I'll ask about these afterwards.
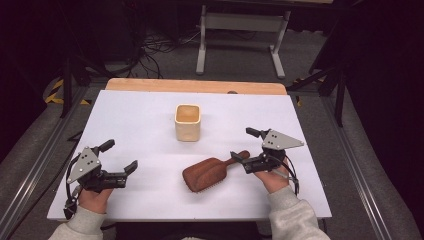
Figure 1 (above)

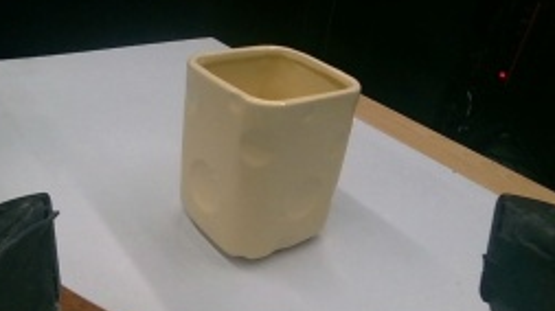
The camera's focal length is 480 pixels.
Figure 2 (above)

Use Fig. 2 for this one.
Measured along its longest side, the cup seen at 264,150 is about 137 millimetres.
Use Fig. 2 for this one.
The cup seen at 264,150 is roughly 96 millimetres across.
